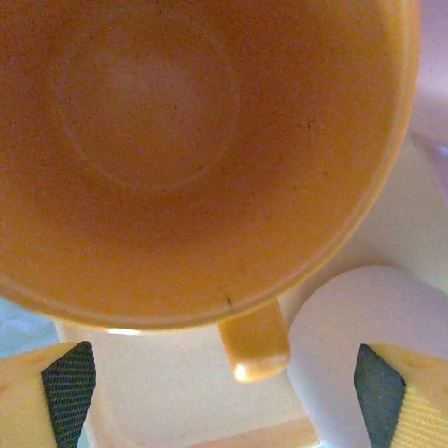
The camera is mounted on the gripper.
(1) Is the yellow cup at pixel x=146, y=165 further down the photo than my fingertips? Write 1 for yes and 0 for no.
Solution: 0
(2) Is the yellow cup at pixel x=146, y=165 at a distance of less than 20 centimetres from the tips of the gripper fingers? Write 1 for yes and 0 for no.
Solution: 1
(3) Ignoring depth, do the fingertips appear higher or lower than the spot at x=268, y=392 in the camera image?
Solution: higher
